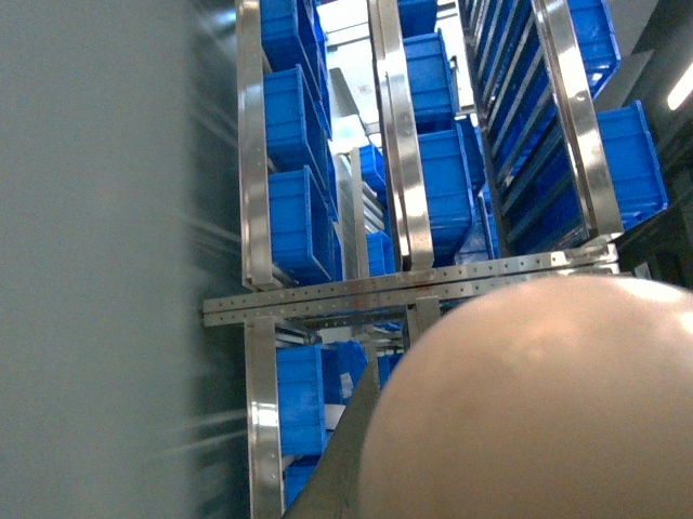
Which one is farther, camera-wise: the spot at (437, 344) or the spot at (274, 132)? Tell me briefly.
The spot at (274, 132) is farther.
Out of the spot at (595, 213) and the spot at (247, 284), which is closer in? Tell me briefly.
The spot at (595, 213) is closer.
Give me the depth of the spot at (440, 183). Roughly is fine. Tell me briefly.
1.5 m or so.
How far is the spot at (604, 43) from where the picture was taken? Roughly is fine. Tell me briefly.
The spot at (604, 43) sits about 1.5 m away.
Report the depth value at the spot at (569, 147). Roughly is fine. Tell me briefly.
The camera is 1.4 m from the spot at (569, 147).
